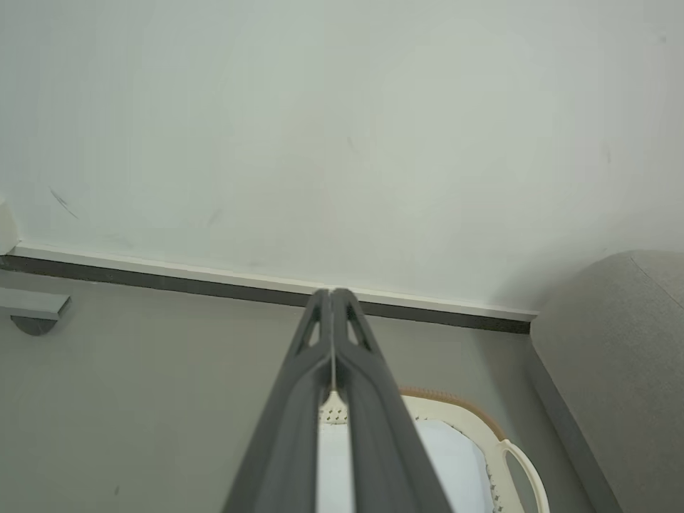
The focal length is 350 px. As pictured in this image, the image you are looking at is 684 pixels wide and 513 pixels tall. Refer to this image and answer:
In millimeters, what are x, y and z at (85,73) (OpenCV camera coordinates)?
(-363, -262, 473)

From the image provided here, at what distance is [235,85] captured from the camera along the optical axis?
1.635ft

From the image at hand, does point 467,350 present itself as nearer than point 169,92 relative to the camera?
No

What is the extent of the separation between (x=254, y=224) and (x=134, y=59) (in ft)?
0.98

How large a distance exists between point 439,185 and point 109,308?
2.145 ft

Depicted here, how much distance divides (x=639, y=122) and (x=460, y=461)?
592 mm

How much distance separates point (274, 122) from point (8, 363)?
22.72 inches

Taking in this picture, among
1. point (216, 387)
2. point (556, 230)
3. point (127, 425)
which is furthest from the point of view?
point (556, 230)

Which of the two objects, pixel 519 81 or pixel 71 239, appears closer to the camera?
pixel 519 81

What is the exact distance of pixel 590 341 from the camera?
21.42 inches

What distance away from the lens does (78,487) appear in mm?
413

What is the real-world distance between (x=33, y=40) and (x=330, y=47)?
40.7cm

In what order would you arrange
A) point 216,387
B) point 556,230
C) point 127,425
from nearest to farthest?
point 127,425 < point 216,387 < point 556,230

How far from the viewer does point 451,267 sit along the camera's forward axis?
2.365ft

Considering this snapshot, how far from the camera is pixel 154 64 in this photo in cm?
47.4

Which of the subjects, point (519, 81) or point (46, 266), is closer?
point (519, 81)

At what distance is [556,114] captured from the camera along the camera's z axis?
0.55m

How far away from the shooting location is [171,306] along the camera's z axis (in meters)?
0.68

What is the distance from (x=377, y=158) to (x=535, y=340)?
1.485 ft

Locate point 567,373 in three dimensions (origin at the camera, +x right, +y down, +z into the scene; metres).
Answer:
(0.370, 0.193, 0.572)

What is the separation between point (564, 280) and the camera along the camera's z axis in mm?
760

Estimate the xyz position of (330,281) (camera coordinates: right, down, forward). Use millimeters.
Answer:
(-23, 51, 725)

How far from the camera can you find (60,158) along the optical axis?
0.54 metres
